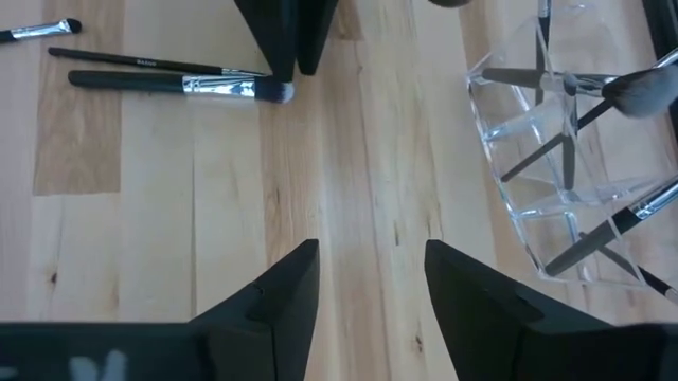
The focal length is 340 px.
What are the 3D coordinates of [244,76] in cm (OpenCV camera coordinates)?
(-6.5, -7.8, 23.3)

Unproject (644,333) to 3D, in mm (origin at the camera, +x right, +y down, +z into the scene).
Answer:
(34, 16, 38)

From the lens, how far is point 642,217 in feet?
0.733

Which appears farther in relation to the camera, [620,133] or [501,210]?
[620,133]

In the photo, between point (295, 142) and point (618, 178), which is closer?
point (295, 142)

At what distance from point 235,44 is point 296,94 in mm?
55

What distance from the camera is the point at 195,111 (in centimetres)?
22.7

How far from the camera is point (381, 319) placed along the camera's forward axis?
23.4 cm

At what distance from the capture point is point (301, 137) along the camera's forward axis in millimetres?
242

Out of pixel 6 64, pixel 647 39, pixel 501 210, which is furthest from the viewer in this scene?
pixel 647 39

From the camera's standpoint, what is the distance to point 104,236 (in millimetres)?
202

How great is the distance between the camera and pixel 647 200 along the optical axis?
0.220 meters

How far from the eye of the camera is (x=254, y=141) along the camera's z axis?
234 millimetres

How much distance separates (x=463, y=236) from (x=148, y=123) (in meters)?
0.234

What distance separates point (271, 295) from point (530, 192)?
0.901ft

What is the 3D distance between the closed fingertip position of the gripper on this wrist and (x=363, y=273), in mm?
133

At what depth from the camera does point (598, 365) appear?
4.4 centimetres

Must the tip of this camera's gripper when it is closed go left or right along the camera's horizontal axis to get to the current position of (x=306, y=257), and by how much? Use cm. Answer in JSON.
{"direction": "left", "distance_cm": 1.9}

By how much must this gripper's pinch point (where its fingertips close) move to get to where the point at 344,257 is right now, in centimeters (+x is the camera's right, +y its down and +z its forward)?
(-0.7, 2.7, 12.6)

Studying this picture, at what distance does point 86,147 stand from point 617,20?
1.568 feet

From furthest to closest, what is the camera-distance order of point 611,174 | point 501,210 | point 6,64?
point 611,174 > point 501,210 > point 6,64

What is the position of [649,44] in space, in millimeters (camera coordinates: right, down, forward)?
(317, -150, 348)

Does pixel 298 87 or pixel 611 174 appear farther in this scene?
pixel 611 174

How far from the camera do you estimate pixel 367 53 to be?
267 mm

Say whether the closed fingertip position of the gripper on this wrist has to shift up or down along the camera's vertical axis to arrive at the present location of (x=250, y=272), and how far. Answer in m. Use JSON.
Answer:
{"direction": "down", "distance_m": 0.033}

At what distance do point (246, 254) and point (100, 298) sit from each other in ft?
0.279

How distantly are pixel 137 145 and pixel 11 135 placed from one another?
67mm
